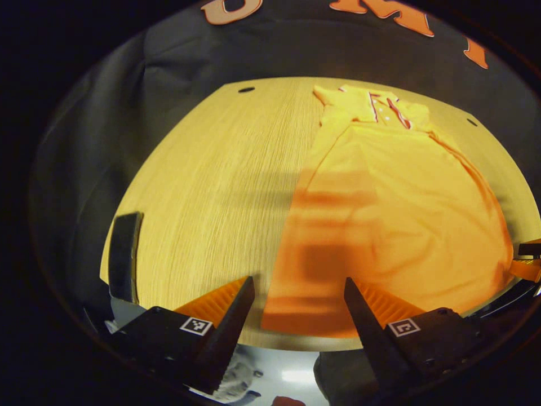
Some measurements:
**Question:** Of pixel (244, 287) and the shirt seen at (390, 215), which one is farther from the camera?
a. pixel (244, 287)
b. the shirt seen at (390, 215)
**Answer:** b

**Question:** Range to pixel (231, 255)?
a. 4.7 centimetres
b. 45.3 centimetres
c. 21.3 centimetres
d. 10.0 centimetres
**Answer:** c

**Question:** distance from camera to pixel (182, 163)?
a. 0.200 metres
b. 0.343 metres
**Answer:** b

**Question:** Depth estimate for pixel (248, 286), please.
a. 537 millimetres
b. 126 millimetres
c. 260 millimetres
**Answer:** b

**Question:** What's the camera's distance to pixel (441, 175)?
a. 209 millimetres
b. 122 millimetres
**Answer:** a

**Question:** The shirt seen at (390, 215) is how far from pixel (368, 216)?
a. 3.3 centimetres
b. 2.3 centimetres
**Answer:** a

